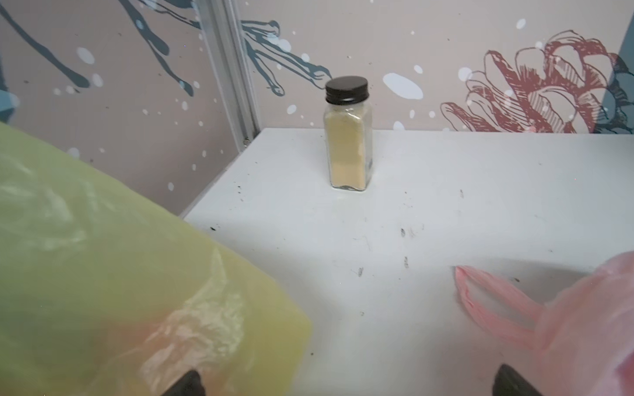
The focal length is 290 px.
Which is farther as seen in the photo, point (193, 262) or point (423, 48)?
point (423, 48)

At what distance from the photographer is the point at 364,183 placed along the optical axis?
325 millimetres

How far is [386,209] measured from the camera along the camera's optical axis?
0.300 metres

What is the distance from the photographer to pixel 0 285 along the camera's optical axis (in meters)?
0.091

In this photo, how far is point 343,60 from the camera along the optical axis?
46.4cm

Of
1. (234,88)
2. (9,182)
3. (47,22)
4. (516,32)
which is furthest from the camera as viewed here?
(234,88)

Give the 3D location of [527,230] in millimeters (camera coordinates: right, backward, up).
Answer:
(193, -252, -28)

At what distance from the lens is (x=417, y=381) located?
16.9 centimetres

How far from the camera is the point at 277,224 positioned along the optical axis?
0.304 metres

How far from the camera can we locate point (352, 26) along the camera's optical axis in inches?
17.23

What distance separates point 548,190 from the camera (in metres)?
0.292

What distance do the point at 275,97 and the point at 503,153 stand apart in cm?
36.3

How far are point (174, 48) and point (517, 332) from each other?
1.535ft

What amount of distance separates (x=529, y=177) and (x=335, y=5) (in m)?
0.335

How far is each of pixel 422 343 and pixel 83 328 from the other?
17.6 cm

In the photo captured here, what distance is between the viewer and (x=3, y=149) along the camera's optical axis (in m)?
0.099

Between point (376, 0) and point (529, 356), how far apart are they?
1.402 ft

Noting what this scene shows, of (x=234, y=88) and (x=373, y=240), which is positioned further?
(x=234, y=88)

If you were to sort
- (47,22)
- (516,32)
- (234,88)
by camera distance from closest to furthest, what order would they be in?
(47,22) < (516,32) < (234,88)

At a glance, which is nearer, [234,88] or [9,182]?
[9,182]

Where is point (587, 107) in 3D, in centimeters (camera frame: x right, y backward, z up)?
(39.0, -39.6, 12.1)

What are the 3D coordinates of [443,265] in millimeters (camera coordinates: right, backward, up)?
(106, -235, -53)
